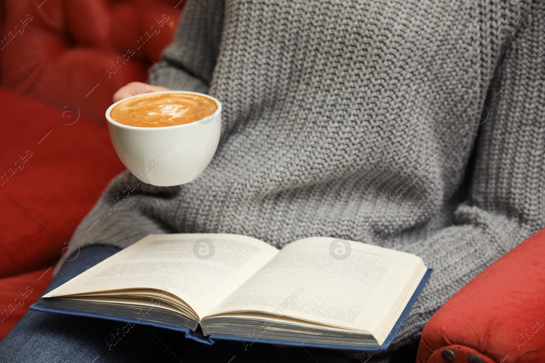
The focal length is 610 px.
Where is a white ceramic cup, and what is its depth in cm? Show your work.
Position in the image: (167, 146)
Opposite edges: (115, 152), (219, 139)
Size in pixels = sqrt((219 - 115)^2 + (152 - 139)^2) = 105 px
Real size ≈ 8.5 cm
Depth = focal length * real size / size in pixels = 610 * 8.5 / 105 = 49.4 cm
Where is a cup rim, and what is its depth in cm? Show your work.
Position in the image: (159, 128)
Opposite edges: (106, 117), (220, 104)
Size in pixels = sqrt((220 - 106)^2 + (117 - 104)^2) = 115 px
Real size ≈ 9.2 cm
Depth = focal length * real size / size in pixels = 610 * 9.2 / 115 = 48.8 cm
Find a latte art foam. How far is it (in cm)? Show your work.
Position in the image: (163, 110)
Opposite edges: (109, 114), (216, 105)
Size in pixels = sqrt((216 - 109)^2 + (114 - 105)^2) = 107 px
Real size ≈ 9.0 cm
Depth = focal length * real size / size in pixels = 610 * 9.0 / 107 = 51.3 cm
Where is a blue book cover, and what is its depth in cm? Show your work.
Position in the image: (248, 339)
Opposite edges: (30, 306), (400, 325)
Size in pixels = sqrt((400 - 30)^2 + (325 - 306)^2) = 370 px
Real size ≈ 29.9 cm
Depth = focal length * real size / size in pixels = 610 * 29.9 / 370 = 49.3 cm
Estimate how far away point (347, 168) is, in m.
0.625
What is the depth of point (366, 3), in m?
0.590
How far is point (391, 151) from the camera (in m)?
0.613
